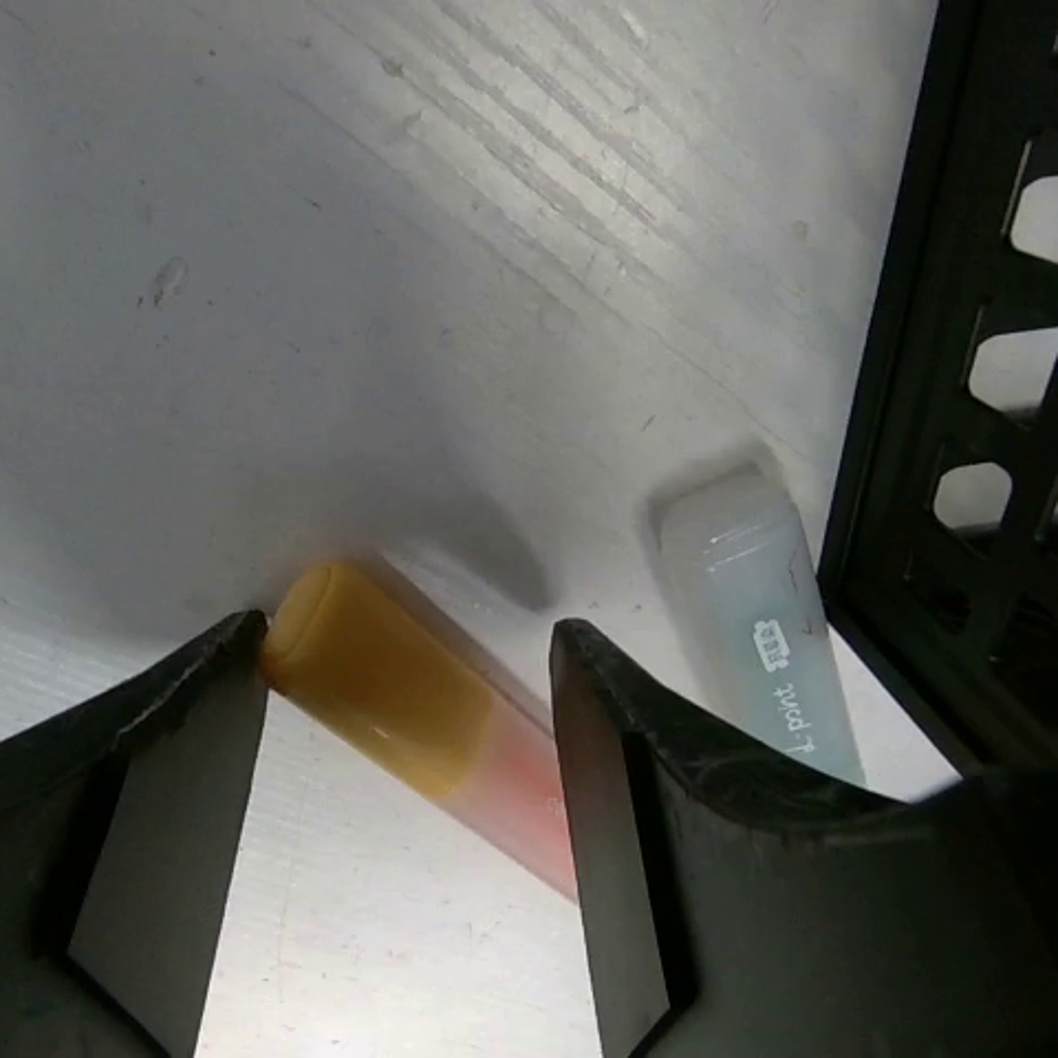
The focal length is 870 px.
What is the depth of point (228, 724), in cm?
12.2
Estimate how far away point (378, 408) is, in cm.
13.2
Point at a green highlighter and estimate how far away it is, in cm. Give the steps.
Location: (768, 640)
Edge pixels: (695, 653), (826, 621)
Apparent size = sqrt((826 - 695)^2 + (653 - 621)^2) = 135 px
Actual size ≈ 2.4 cm
Distance from the camera = focal length * actual size / apparent size = 870 * 2.4 / 135 = 15.5 cm
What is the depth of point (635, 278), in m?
0.13
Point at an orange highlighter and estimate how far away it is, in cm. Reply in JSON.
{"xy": [413, 706], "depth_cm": 14.2}
